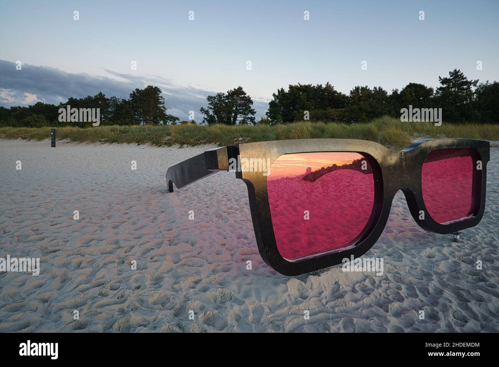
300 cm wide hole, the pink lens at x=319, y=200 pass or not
yes
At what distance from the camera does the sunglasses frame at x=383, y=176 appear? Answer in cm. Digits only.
343.9
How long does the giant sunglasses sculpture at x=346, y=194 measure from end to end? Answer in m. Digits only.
3.830
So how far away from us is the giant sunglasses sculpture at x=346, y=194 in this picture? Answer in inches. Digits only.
146.2
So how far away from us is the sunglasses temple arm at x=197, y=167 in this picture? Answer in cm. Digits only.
495.3
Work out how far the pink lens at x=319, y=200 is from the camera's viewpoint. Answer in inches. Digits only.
141.1
